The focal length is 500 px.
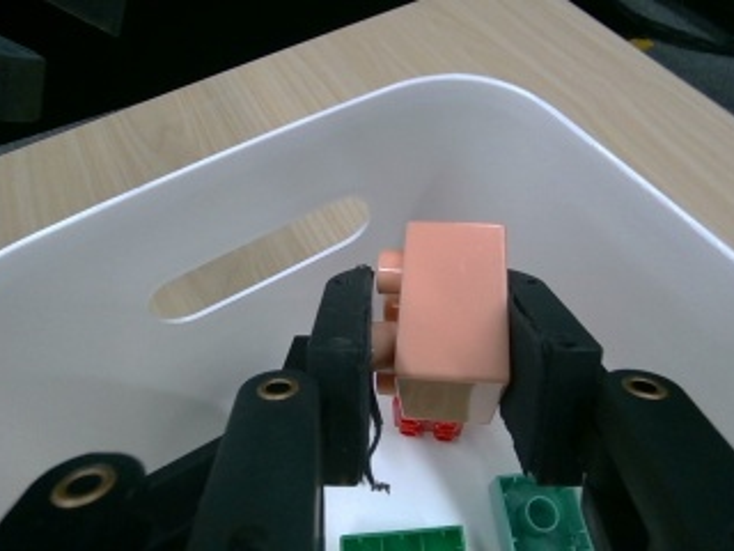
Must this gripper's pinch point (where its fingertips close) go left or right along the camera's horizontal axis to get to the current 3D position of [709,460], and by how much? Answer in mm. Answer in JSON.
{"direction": "right", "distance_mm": 25}

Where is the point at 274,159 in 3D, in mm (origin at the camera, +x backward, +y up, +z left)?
(-147, 34, 27)

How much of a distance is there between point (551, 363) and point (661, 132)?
33.6 cm

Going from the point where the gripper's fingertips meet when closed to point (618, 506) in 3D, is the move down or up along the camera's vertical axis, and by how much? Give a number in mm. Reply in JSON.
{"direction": "down", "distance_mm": 22}

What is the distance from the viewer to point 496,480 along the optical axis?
0.201m

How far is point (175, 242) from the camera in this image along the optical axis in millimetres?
151

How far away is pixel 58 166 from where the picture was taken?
0.354 metres

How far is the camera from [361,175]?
0.559 feet

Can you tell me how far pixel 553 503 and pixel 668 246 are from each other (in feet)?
0.395

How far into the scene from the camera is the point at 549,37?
1.309 ft

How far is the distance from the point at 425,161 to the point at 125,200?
3.85 inches

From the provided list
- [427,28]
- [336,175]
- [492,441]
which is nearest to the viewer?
[336,175]

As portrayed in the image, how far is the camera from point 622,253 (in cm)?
14.1

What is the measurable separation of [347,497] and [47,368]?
0.134 metres

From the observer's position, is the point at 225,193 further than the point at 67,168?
No

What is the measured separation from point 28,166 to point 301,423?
384 millimetres

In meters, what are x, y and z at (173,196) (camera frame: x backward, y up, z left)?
(-0.139, 0.022, 0.053)

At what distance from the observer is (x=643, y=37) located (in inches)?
54.41

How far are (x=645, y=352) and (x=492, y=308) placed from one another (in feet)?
0.293

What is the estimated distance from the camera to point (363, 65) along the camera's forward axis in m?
0.395

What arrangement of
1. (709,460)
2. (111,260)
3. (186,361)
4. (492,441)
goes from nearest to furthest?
(709,460)
(111,260)
(186,361)
(492,441)

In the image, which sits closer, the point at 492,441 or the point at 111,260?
the point at 111,260

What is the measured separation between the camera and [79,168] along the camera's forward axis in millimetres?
352

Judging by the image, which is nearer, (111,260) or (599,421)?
(599,421)

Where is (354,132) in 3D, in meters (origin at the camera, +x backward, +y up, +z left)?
(-0.155, 0.044, 0.004)

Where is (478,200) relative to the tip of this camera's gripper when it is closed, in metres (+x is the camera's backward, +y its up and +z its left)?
(-0.073, 0.036, -0.029)

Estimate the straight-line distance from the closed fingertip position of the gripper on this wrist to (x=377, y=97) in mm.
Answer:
73
